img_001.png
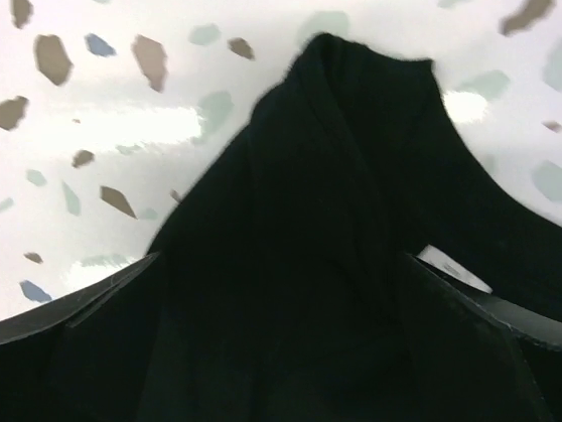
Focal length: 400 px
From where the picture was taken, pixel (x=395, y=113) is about 5.6 inches away.
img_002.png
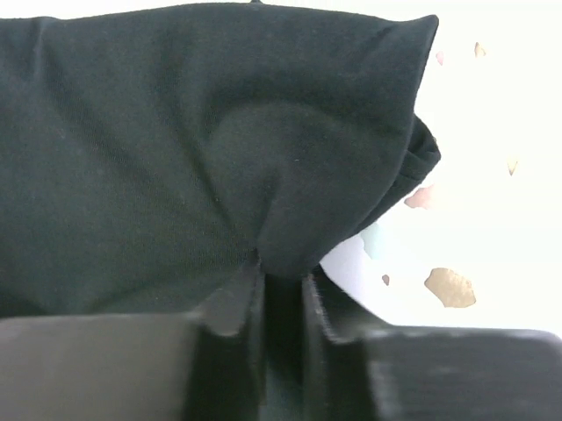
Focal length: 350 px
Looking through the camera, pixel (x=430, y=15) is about 4.3 inches away.
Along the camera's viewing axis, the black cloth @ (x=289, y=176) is 4.9 inches out.
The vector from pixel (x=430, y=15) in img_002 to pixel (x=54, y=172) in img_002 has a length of 6.6 inches.
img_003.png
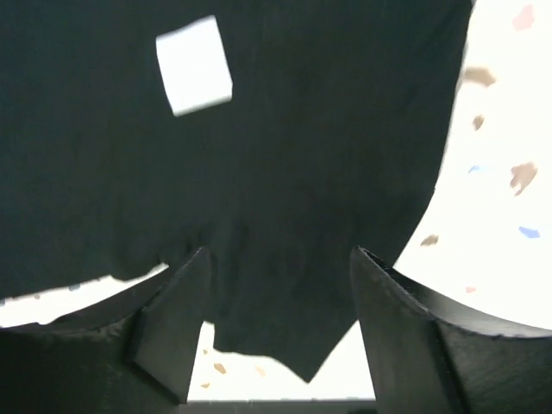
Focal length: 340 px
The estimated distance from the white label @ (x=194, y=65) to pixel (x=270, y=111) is 2.6 inches.
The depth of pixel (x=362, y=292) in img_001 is 6.2 inches.
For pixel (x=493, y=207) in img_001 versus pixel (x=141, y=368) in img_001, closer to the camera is pixel (x=141, y=368) in img_001.
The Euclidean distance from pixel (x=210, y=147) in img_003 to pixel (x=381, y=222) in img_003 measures 5.3 inches.
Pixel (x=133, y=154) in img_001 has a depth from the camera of 6.3 inches.
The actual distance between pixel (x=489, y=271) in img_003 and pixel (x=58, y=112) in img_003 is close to 14.1 inches.
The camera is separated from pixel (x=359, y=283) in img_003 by 5.1 inches.
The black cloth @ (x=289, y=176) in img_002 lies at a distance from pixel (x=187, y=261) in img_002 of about 2.5 inches.
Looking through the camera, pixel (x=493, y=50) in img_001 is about 5.3 inches away.
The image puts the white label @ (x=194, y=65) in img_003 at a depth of 9.5 inches.
